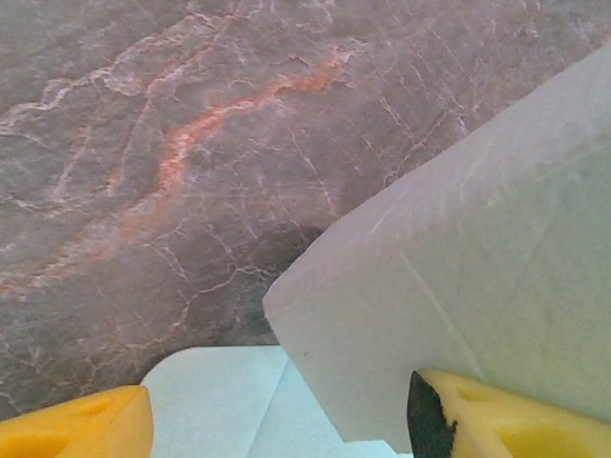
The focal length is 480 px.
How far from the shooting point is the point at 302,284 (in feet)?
0.370

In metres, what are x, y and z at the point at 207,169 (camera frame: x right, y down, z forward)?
(-0.029, -0.018, 0.141)

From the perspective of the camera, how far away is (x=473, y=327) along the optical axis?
0.084 meters

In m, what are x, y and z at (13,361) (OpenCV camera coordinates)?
(-0.069, 0.031, 0.108)

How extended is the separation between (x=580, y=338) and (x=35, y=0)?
0.480ft

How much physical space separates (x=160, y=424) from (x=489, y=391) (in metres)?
0.083

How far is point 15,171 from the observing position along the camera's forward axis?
11.4cm

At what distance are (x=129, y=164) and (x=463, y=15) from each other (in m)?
0.169

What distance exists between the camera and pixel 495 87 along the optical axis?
0.221 metres

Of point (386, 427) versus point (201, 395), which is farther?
point (201, 395)

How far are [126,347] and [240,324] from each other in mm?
33

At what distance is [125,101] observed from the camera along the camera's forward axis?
0.131 meters

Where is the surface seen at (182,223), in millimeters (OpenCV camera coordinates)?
(-35, -2, 134)

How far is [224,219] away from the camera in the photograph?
0.141 metres

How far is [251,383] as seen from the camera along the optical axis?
13.8 centimetres

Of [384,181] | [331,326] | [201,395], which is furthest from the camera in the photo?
[384,181]

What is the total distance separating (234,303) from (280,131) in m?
0.058

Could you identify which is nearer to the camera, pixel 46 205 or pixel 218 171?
pixel 46 205

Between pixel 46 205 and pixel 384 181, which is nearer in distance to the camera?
pixel 46 205

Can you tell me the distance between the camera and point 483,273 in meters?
0.079

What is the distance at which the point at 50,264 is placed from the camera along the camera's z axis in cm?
11.5

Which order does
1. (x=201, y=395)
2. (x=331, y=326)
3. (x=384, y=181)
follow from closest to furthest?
1. (x=331, y=326)
2. (x=201, y=395)
3. (x=384, y=181)

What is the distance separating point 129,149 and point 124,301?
0.042 meters
